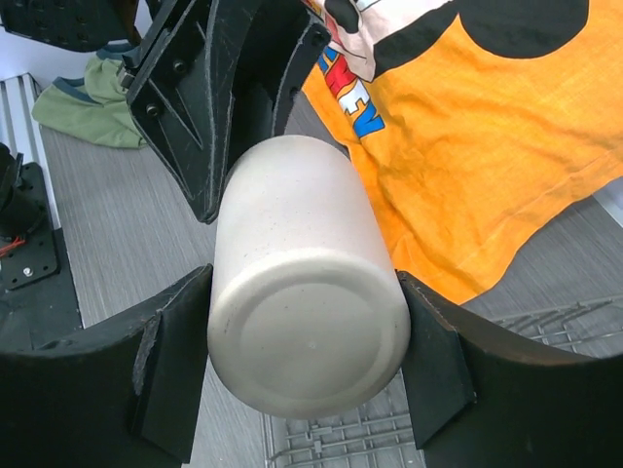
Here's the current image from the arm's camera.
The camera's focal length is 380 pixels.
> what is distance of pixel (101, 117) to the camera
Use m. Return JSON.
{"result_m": 0.606}
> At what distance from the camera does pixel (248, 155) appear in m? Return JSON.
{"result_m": 0.178}
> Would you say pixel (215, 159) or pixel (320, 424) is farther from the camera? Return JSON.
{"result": "pixel (320, 424)"}
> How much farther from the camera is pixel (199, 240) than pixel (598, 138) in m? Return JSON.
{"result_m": 0.120}
